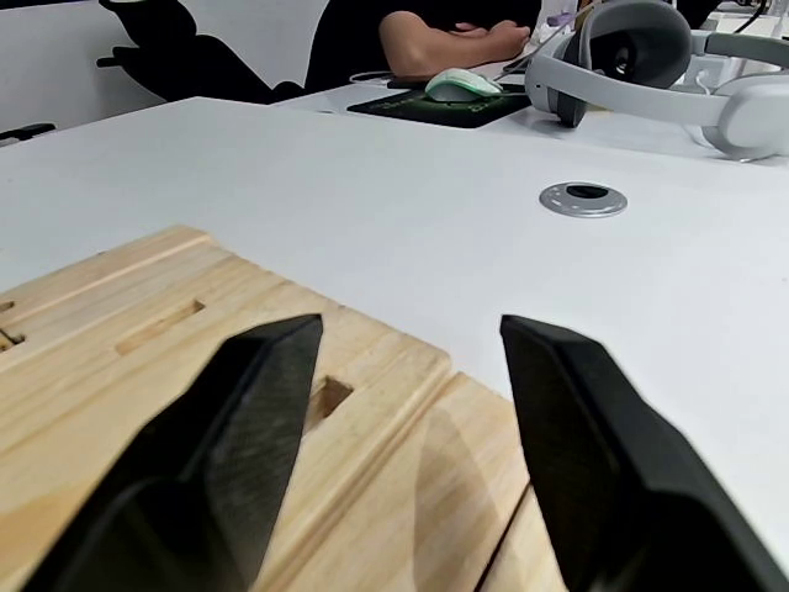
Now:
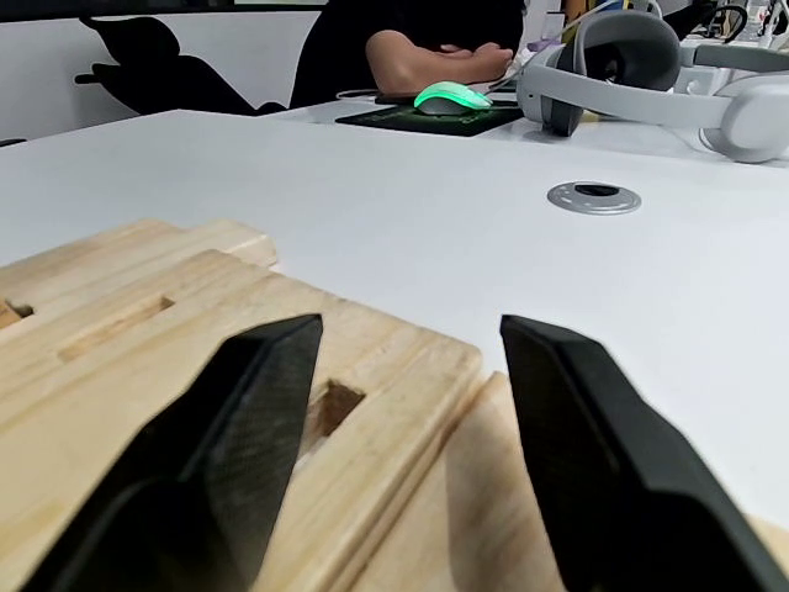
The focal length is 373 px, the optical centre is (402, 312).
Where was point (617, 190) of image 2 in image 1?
[606, 192]
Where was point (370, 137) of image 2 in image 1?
[380, 127]
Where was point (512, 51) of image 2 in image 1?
[529, 28]
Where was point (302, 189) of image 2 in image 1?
[313, 187]
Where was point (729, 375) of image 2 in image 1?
[668, 375]
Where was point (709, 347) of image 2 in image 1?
[657, 349]
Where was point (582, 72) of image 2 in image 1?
[587, 65]
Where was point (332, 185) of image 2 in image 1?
[341, 183]
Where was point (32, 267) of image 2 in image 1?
[82, 270]
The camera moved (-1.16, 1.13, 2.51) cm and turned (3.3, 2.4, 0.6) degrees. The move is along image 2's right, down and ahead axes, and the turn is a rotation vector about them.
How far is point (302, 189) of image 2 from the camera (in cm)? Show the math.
In image 1: (313, 187)
Lens distortion: small
Corrected for the turn = (313, 187) rotated by (-3.3, -2.4, -0.6) degrees = (297, 210)
Parallax in y = 210 - 189 = 21 px
Pixels from centre = 210 - 312 = -102 px
Depth = (focal length * move down - pixels from centre * move ahead) / parallax = (373 * 1.13 - (-102) * 2.51) / 21 = (421.49 - (-256.02)) / 21 = 677.51 / 21 = 32.3 cm
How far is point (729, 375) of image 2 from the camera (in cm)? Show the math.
In image 1: (668, 375)
Lens distortion: small
Corrected for the turn = (668, 375) rotated by (-3.3, -2.4, -0.6) degrees = (649, 393)
Parallax in x = 649 - 729 = -80 px
Pixels from centre = 649 - 402 = 247 px
Depth = (focal length * move right - pixels from centre * move ahead) / parallax = (373 * (-1.16) - 247 * 2.51) / (-80) = (-432.68 - 619.97) / (-80) = -1052.65 / (-80) = 13.2 cm
